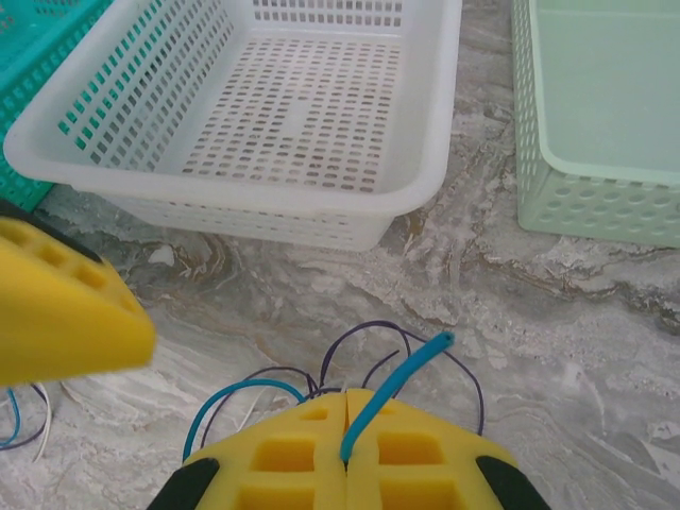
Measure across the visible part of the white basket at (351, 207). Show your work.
Real span ≈ 26.4 cm
Edges: (12, 125), (451, 125)
Span in pixels = 451 - 12 = 439 px
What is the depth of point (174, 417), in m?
0.260
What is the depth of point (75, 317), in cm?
12.6
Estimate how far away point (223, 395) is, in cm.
26.5
